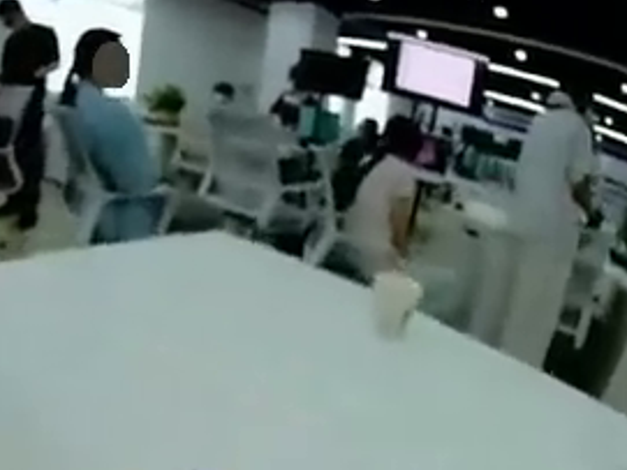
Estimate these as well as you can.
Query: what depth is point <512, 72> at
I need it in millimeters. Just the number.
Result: 5751
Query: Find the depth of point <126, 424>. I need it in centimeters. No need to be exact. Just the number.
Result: 38
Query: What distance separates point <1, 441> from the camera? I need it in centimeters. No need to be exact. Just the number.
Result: 30
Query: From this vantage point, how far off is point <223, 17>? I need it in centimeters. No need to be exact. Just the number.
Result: 573
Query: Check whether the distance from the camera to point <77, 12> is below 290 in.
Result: yes
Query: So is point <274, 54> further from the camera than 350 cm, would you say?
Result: yes
